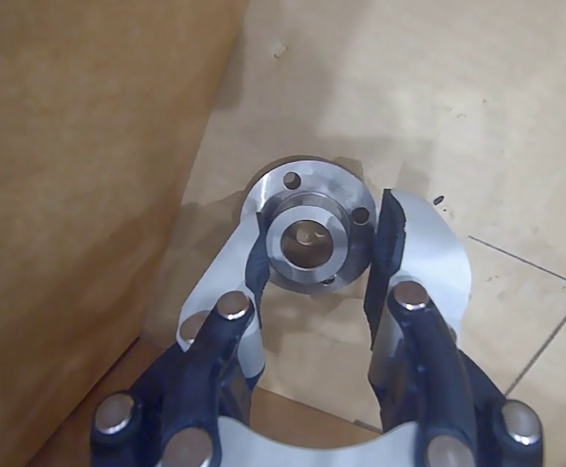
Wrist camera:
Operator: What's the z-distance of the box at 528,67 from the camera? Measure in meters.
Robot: Its depth is about 0.126 meters.
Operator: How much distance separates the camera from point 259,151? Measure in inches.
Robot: Depth: 5.9 inches.
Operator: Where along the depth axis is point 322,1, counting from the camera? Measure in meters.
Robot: Approximately 0.129 meters.
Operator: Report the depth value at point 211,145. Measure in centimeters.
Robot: Looks like 15.2 centimeters.
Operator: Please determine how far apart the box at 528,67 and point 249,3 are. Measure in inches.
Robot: ~4.6 inches
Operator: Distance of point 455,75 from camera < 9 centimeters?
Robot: no
